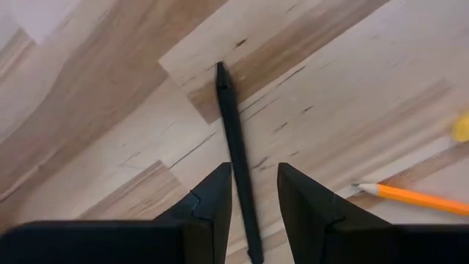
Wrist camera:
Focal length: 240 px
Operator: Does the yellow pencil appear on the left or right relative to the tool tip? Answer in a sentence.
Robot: From the hand's current position, the yellow pencil is to the right.
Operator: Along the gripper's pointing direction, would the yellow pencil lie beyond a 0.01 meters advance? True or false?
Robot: true
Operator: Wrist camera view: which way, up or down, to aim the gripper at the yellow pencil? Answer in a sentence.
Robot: To aim directly at the yellow pencil, the end effector must shift, in its own camera frame, down.
